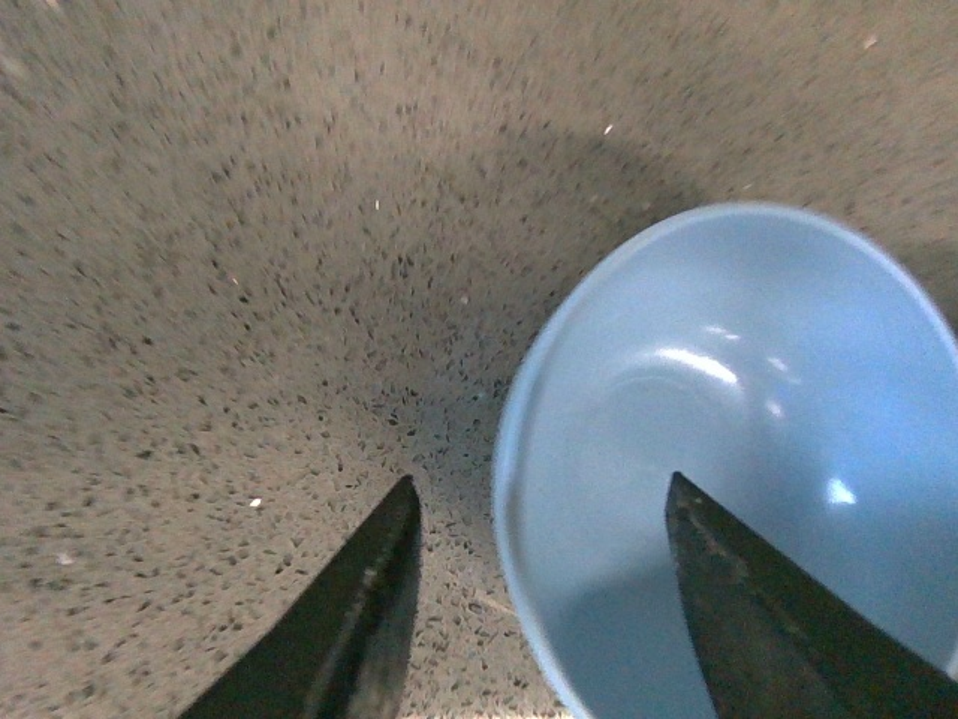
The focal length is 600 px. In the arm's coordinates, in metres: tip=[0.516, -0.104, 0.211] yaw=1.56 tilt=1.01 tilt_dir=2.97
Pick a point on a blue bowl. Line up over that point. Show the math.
Blue bowl: at (746, 351)
Spot straight below the gripper: (426, 566)
Error right in the picture: about 0.092 m
Error up in the picture: about 0.065 m
Picture right, in the arm's axes = (cos(yaw), sin(yaw)) = (cos(1.56), sin(1.56)) = (0.011, 1.000)
Picture up, in the arm's axes = (-sin(yaw), cos(yaw)) = (-1.000, 0.011)
Move = error right * picture right + error up * picture up = 0.092 * (0.011, 1.000) + 0.065 * (-1.000, 0.011) = (-0.064, 0.093) m
Target = tip + move = (0.516, -0.104) + (-0.064, 0.093) = (0.452, -0.011) m
Length of the move = sqrt((-0.064)^2 + 0.093^2) = 0.113 m
Lined up before the move (within 0.02 m)? 0.113 >= 0.02, so no
